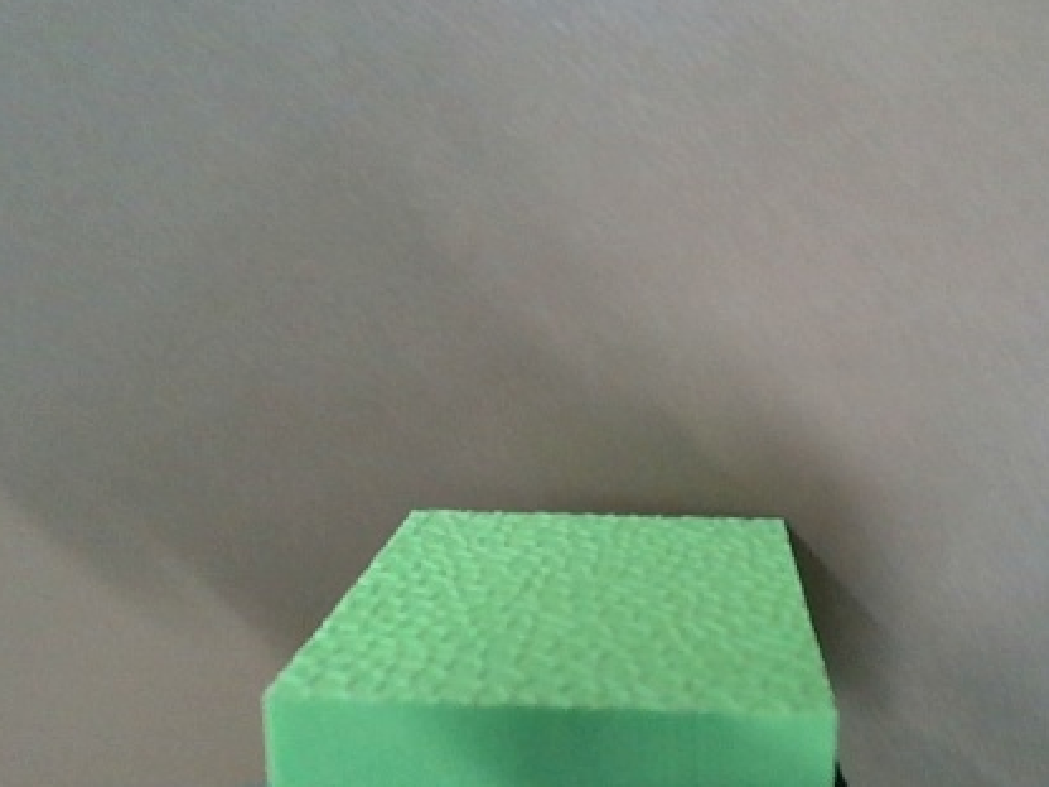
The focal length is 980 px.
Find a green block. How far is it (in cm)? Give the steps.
Location: (550, 737)
Edge pixels: (268, 751), (833, 751)
Size in the image = 833 - 268 = 565 px
True size ≈ 6.0 cm
Distance = focal length · true size / size in the image = 980 · 6.0 / 565 = 10.4 cm
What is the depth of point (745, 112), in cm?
15.1
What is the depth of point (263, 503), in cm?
17.6
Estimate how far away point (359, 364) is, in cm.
16.8
